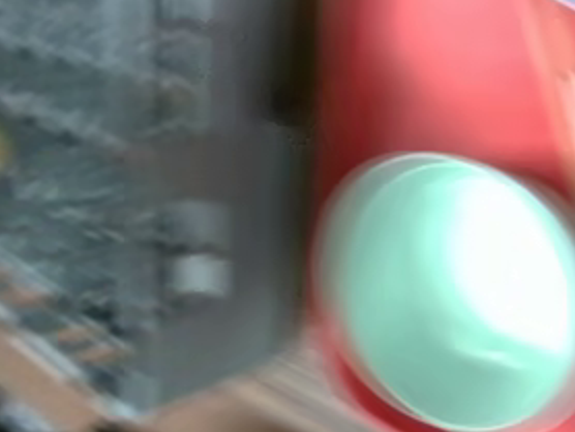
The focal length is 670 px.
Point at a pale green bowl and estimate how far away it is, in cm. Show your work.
Location: (454, 271)
Endpoints: (440, 427), (475, 163)
Span in the image = √((475 − 440)² + (427 − 163)²) = 266 px
Physical span ≈ 11.9 cm
Distance = focal length × physical span / span in the image = 670 × 11.9 / 266 = 30.0 cm
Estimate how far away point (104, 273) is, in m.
0.485
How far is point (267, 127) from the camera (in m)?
0.358
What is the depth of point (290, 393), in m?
0.440
